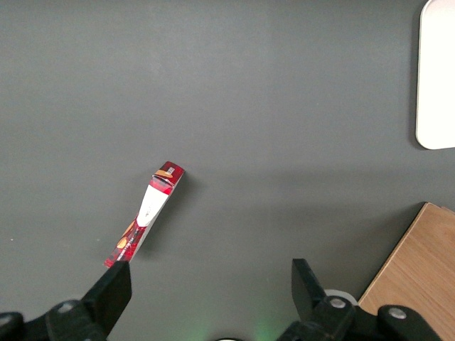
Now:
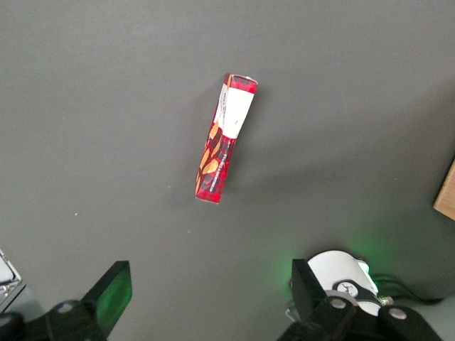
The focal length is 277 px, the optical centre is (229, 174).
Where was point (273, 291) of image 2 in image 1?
out of view
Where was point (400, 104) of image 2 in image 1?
[320, 227]
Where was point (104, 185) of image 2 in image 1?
[43, 222]
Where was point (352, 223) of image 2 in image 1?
[260, 318]
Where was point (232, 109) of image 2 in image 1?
[147, 203]
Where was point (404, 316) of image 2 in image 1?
on the gripper
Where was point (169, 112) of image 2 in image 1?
[112, 178]
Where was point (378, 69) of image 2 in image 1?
[304, 192]
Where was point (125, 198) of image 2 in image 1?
[58, 238]
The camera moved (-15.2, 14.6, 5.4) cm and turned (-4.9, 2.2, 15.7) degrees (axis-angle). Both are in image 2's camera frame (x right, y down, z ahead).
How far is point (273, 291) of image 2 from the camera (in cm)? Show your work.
Match in image 1: out of view, so can't triangulate
Depth by eye ≈ 68.1 cm
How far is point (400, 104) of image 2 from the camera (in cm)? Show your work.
Match in image 1: (320, 227)
Lens distortion: small
With the camera's turn undone = (320, 227) rotated by (4.9, -2.2, -15.7) degrees = (315, 178)
Shift in x = 315 − 400 = -85 px
Pixels from centre = 315 − 229 = 86 px
Depth = (focal length × move right − pixels from centre × move ahead) ÷ shift = (277 × (-15.2) − 86 × 5.4) ÷ (-85) = (-4210.4 − 464.4) ÷ (-85) = -4674.8 ÷ (-85) = 55.0 cm
